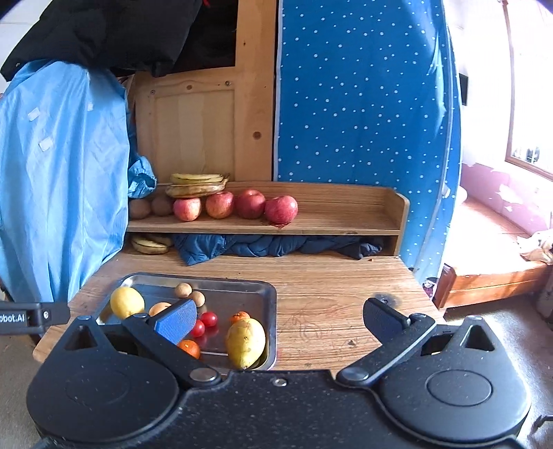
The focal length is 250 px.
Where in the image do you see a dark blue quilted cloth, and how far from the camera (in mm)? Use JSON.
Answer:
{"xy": [270, 247], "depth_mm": 568}

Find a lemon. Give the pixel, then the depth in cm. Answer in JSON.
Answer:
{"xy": [126, 302], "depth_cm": 34.0}

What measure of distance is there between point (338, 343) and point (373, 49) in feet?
1.943

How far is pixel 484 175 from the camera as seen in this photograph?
85.34 inches

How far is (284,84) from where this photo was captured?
508 millimetres

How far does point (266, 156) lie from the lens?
1.929 ft

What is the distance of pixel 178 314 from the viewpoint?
0.350ft

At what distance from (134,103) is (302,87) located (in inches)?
16.58

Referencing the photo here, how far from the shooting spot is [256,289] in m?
0.453

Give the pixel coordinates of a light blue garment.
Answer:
(58, 180)

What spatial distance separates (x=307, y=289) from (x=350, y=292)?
80 millimetres

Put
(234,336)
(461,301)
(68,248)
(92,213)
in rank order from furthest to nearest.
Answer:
1. (461,301)
2. (92,213)
3. (68,248)
4. (234,336)

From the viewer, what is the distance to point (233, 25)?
1.456ft

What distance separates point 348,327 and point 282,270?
0.193 meters

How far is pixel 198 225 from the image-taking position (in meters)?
0.548

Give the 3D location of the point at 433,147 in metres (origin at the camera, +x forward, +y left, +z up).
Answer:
(0.518, -0.372, 0.217)

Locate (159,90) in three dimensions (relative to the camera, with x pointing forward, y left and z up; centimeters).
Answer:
(50.7, 29.3, 36.0)

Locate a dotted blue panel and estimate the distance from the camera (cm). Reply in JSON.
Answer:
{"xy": [363, 103], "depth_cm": 51.0}

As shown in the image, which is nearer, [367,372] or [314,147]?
[367,372]

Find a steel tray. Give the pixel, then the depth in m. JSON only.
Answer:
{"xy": [266, 294], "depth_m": 0.444}

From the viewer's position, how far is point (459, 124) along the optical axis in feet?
1.588

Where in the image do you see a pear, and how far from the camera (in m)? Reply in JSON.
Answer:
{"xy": [245, 341], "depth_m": 0.297}

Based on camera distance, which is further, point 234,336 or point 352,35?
point 352,35
